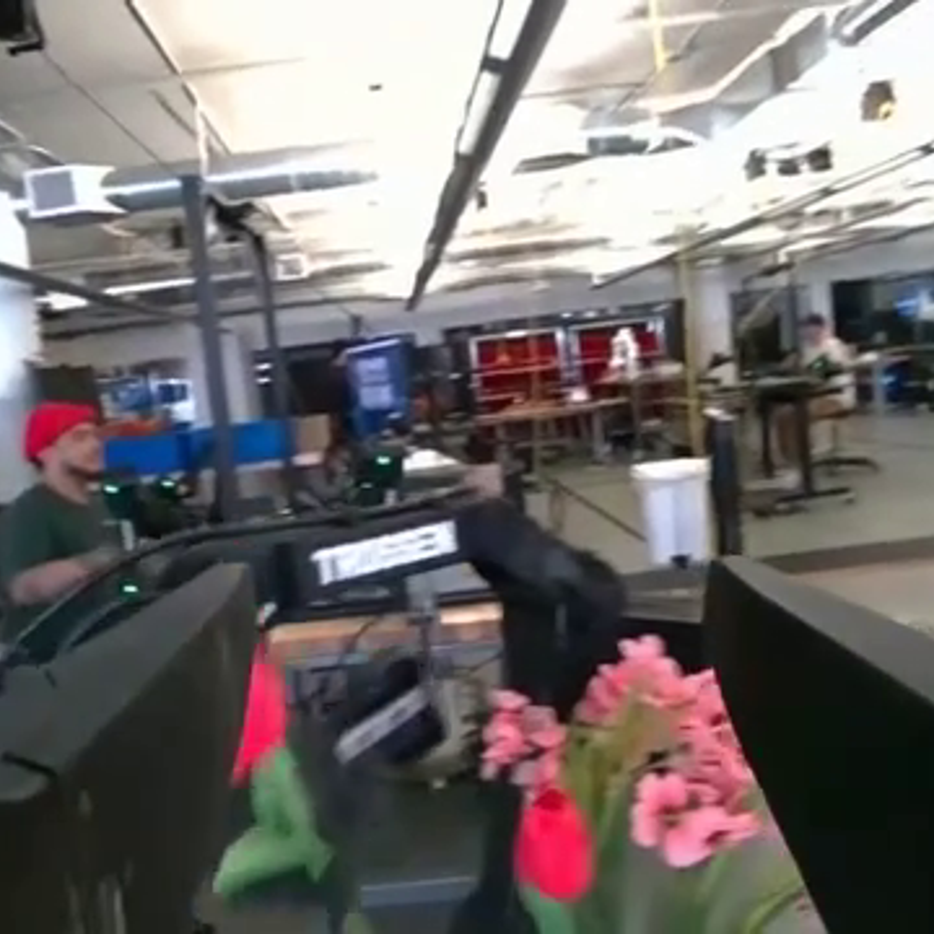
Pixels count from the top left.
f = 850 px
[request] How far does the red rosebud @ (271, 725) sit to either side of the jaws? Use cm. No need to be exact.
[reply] Left 6 cm
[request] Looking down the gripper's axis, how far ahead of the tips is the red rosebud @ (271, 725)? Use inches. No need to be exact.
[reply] 9 in
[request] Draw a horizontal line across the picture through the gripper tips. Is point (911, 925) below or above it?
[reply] Below
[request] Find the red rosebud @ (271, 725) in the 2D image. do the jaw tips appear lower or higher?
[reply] Higher
